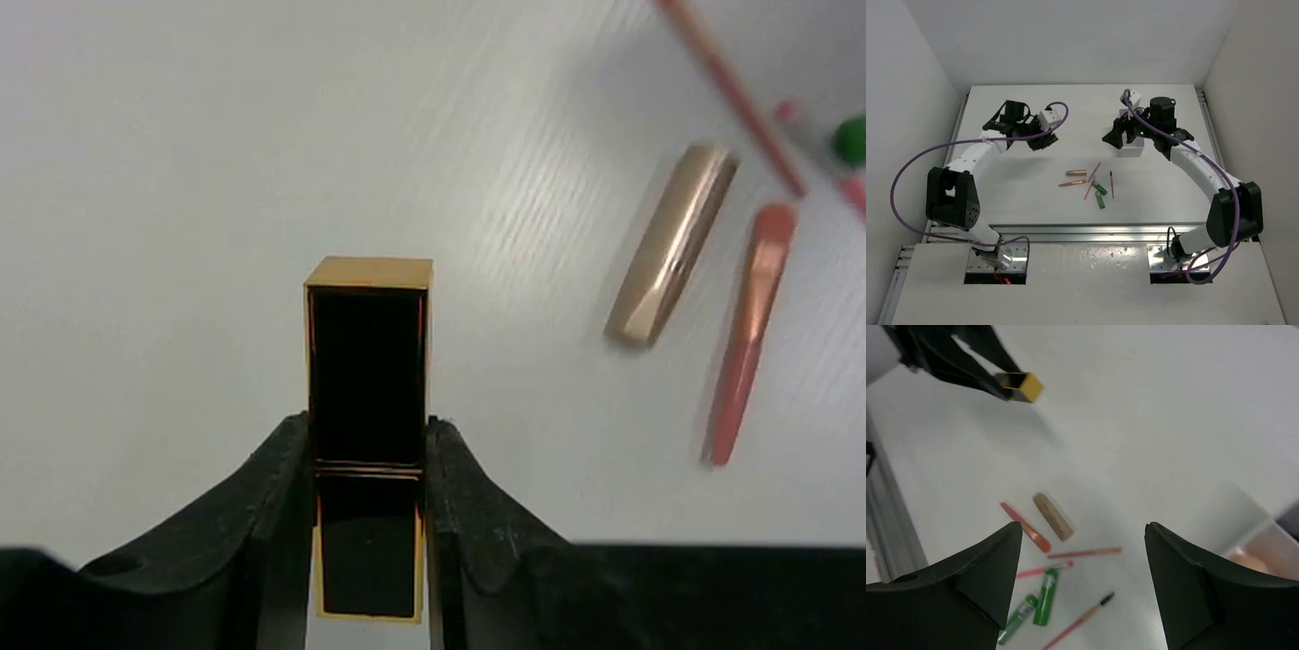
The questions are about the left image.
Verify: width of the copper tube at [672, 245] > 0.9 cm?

yes

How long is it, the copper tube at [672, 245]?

Along its longest axis, the copper tube at [672, 245] measures 8.4 cm.

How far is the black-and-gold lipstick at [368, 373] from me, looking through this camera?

The distance between the lens and the black-and-gold lipstick at [368, 373] is 13.0 cm.

